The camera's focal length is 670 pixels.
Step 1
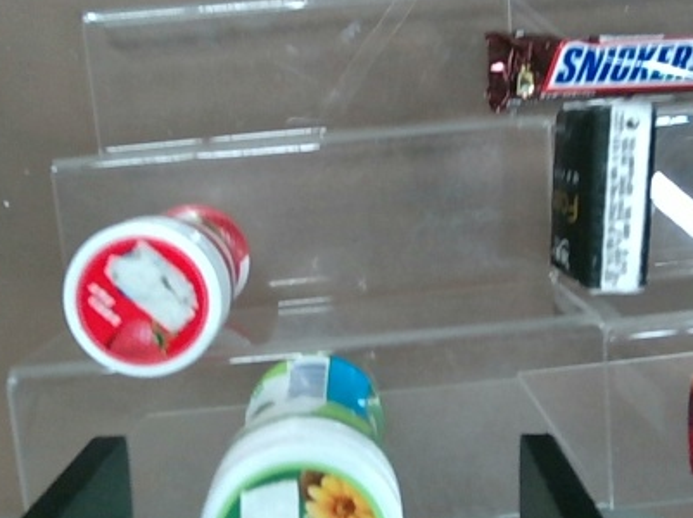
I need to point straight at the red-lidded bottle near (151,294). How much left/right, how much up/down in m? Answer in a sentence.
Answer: Move 0.065 m left and 0.016 m up to align with the red-lidded bottle near (151,294).
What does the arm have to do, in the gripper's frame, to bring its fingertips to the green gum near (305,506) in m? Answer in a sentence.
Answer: Move the gripper 0.007 m left, 0.026 m down and 0.015 m forward.
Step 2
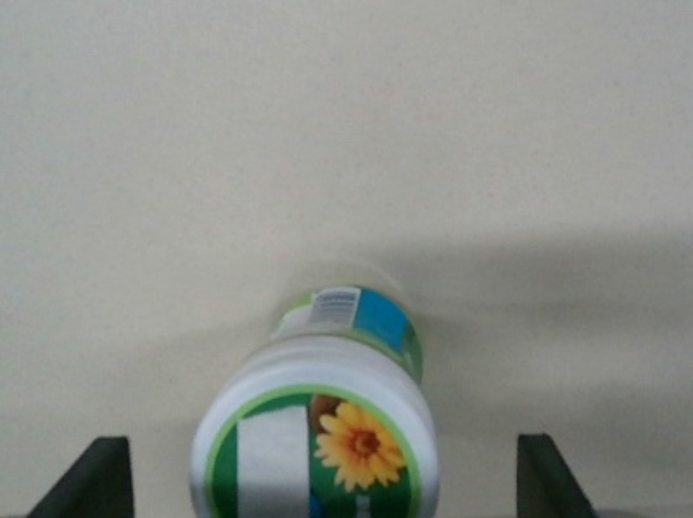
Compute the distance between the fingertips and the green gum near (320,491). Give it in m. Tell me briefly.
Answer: It's 0.013 m.
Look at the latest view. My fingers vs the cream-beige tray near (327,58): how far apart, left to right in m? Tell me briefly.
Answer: Roughly 0.004 m left.
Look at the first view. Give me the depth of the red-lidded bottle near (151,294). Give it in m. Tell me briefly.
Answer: It's roughly 0.227 m from the lens.
